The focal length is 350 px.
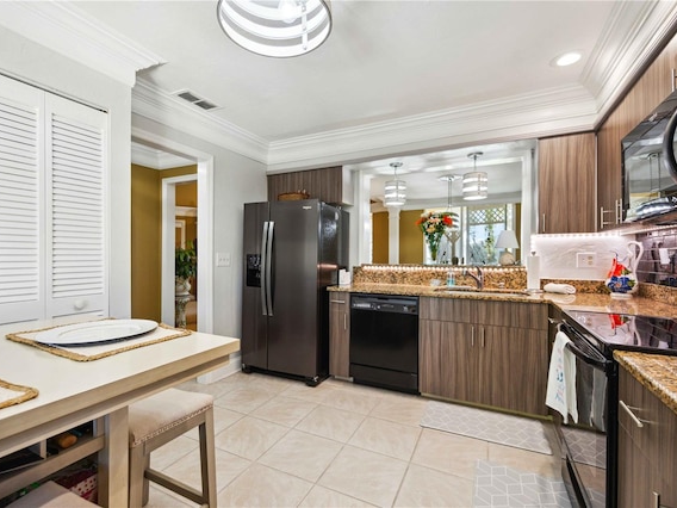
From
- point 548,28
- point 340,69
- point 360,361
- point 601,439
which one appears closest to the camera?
point 601,439

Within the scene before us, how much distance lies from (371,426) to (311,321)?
1.12 meters

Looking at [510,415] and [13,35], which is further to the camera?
[510,415]

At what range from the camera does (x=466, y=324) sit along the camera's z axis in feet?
9.45

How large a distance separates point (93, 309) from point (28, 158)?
0.90m

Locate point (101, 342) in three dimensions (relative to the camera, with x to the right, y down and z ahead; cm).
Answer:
(-74, 28, 105)

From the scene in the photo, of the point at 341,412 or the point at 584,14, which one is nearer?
the point at 584,14

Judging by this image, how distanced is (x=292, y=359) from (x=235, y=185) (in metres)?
1.93

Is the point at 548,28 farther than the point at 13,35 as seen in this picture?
Yes

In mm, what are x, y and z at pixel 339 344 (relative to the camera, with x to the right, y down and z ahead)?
(-1, 886, 3409)

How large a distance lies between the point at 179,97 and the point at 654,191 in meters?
3.29

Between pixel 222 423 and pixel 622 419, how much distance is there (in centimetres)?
236

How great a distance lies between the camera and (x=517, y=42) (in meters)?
2.23

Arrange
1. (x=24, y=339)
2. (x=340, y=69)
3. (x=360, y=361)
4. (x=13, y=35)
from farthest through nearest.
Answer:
1. (x=360, y=361)
2. (x=340, y=69)
3. (x=13, y=35)
4. (x=24, y=339)

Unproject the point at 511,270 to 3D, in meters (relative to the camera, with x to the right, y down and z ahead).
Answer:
(1.62, 0.15, 3.31)

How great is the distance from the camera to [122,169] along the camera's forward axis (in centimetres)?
221

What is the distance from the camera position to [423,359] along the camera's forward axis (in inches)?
119

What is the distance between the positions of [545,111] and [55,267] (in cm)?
367

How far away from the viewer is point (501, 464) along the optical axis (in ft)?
7.00

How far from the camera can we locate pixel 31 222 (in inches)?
69.9

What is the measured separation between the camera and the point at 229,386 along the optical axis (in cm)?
324

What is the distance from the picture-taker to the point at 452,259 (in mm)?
3626

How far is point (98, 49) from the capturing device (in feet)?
6.73
